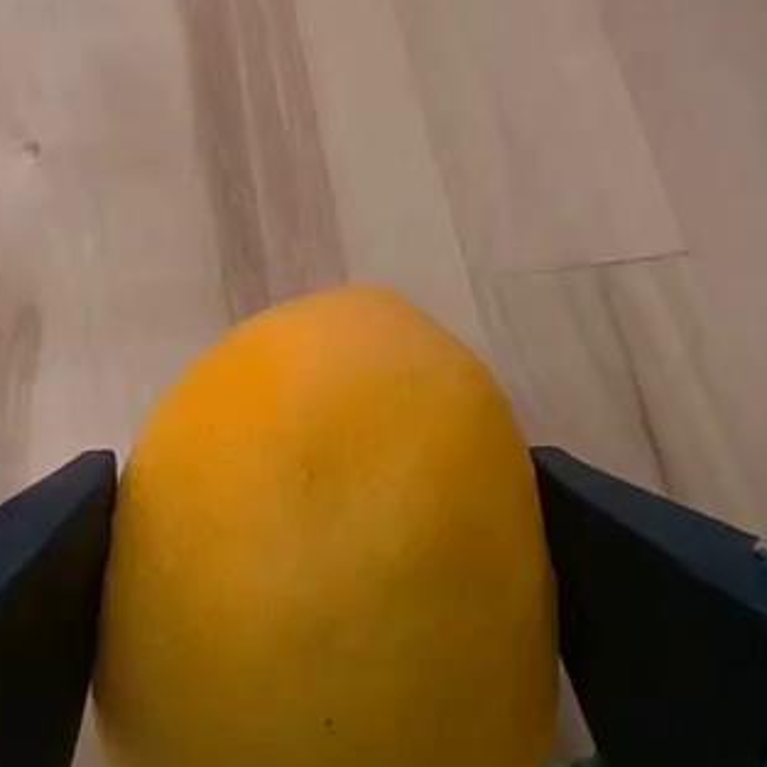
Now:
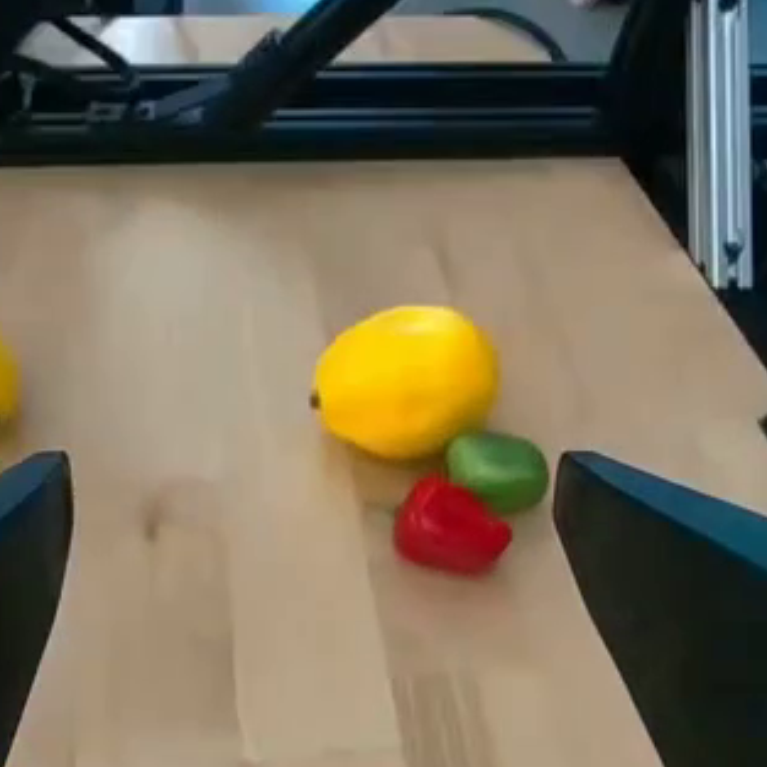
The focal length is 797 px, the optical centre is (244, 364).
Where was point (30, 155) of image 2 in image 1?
out of view
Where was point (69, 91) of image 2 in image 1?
out of view
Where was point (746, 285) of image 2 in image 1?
out of view
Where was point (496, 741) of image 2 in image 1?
out of view
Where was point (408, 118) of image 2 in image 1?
out of view
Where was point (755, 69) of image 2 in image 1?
out of view
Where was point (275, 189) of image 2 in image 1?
out of view
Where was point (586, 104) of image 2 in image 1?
out of view
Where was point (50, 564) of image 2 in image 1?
on the gripper
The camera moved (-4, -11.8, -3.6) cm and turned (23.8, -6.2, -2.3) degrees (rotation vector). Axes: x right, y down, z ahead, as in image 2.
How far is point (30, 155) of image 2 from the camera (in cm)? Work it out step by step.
Same point in image 1: out of view, so can't triangulate
Estimated depth ≈ 42.4 cm
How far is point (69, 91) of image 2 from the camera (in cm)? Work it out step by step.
Same point in image 1: out of view, so can't triangulate
Estimated depth ≈ 43.4 cm
